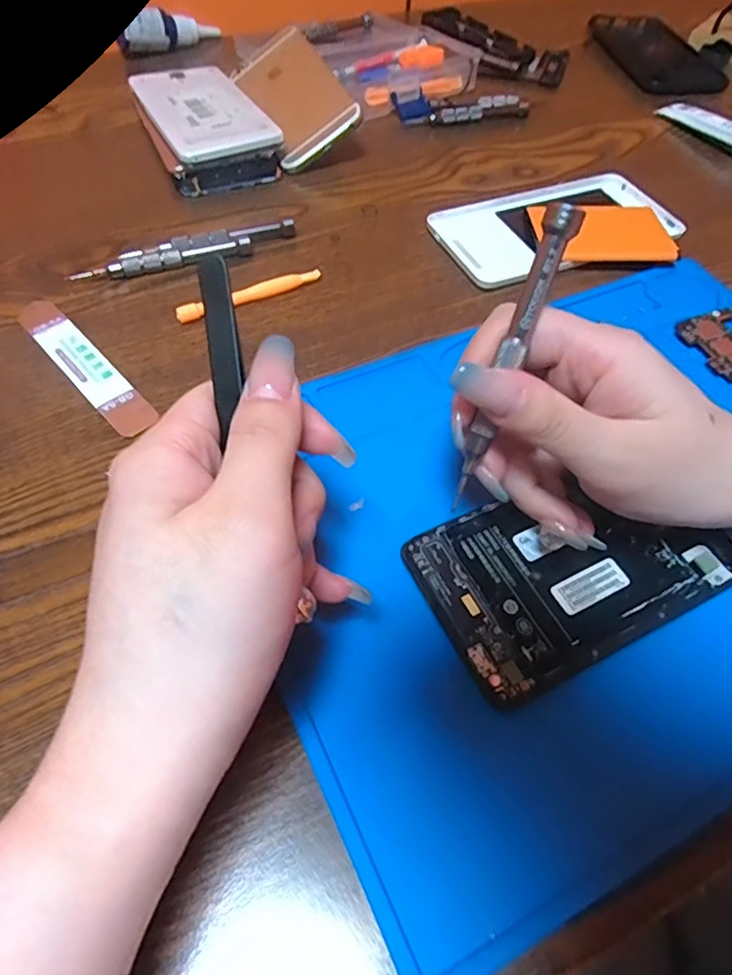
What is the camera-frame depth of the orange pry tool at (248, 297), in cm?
32.5
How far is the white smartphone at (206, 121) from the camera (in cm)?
41.9
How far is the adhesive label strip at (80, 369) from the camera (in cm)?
29.4
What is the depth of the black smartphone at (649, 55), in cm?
55.7
